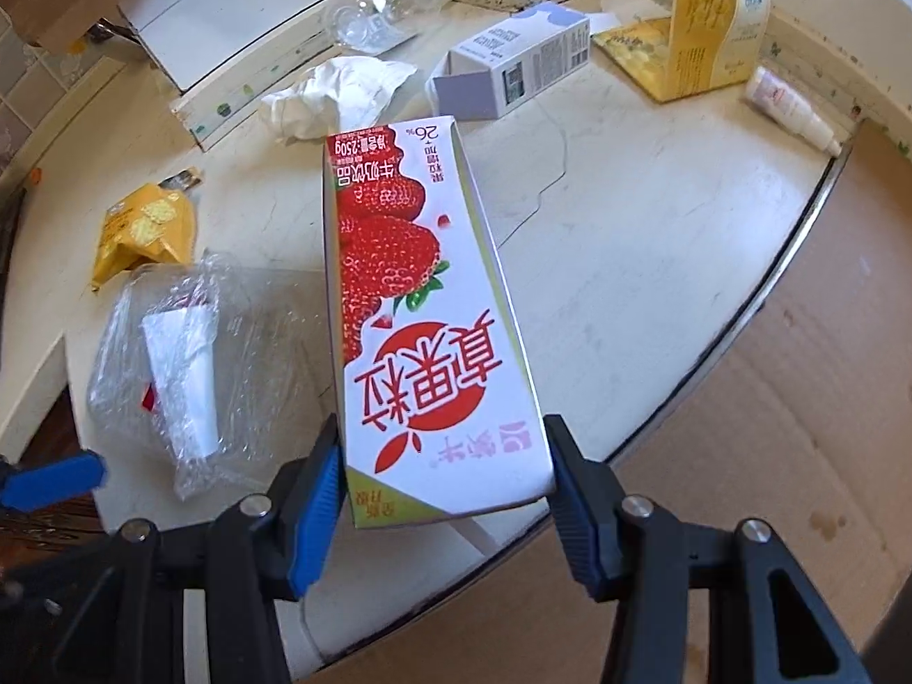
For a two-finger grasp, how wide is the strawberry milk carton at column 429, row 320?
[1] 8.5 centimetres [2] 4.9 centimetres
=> [2] 4.9 centimetres
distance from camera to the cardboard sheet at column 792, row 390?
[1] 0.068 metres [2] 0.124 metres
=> [2] 0.124 metres
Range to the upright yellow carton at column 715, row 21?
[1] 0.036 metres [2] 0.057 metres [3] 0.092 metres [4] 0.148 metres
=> [4] 0.148 metres
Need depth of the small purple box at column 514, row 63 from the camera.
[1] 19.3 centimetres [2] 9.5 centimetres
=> [1] 19.3 centimetres
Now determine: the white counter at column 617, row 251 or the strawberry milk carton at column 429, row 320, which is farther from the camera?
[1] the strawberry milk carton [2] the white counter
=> [2] the white counter
